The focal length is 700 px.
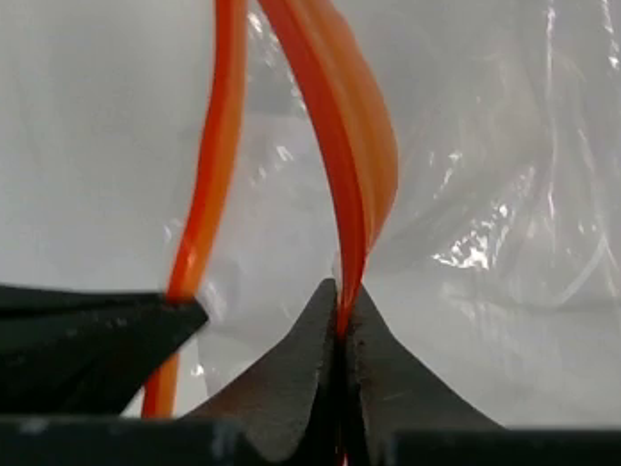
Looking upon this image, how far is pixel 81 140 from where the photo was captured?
16.99 inches

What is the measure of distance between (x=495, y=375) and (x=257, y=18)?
232 mm

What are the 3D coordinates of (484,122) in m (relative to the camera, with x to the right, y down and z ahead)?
(0.085, -0.057, 0.349)

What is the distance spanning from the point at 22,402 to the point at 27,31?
0.289 metres

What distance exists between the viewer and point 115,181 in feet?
1.410

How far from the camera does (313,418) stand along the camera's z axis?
88 millimetres

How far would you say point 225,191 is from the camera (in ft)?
1.333

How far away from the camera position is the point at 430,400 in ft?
0.307

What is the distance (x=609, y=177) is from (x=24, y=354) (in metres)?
0.270

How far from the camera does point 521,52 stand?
1.103ft

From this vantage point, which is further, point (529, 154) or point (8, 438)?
point (529, 154)

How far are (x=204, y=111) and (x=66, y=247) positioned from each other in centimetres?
13.5

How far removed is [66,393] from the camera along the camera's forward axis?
22.9cm

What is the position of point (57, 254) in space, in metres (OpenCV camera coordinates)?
(-0.166, 0.012, 0.457)

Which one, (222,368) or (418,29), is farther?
(222,368)

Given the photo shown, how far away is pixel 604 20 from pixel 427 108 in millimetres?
93

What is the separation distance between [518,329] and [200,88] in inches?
8.66

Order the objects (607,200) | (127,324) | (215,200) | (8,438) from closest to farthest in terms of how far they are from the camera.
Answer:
(8,438) < (127,324) < (607,200) < (215,200)

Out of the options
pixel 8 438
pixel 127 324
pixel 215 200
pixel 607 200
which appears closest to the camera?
pixel 8 438

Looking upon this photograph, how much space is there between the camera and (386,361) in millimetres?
111

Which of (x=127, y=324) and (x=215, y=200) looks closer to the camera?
(x=127, y=324)

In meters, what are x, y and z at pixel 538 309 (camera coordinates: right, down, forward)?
(0.116, 0.038, 0.360)

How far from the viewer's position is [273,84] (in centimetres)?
38.3
